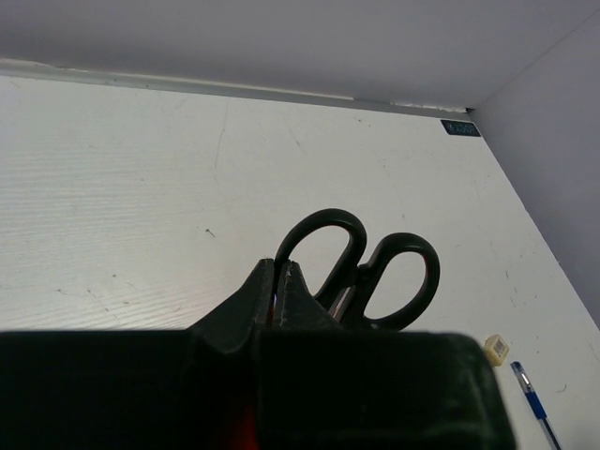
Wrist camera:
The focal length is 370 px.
Relative to my gripper, is the blue pen on the left or the right?

Right.

What is the depth gap between the gripper fingertips and the blue pen, along the approach direction only?

58 millimeters.

